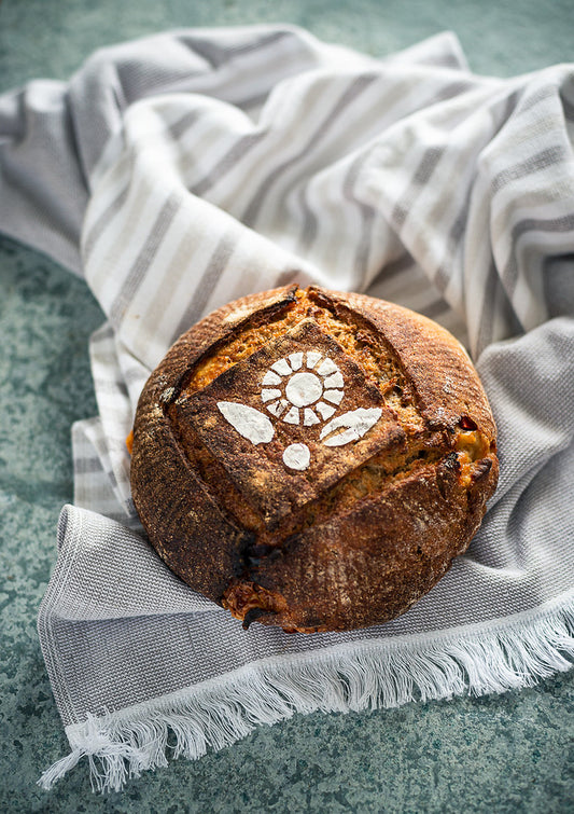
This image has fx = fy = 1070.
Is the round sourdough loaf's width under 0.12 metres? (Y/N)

N

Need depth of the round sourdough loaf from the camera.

Roughly 0.618 metres from the viewpoint.

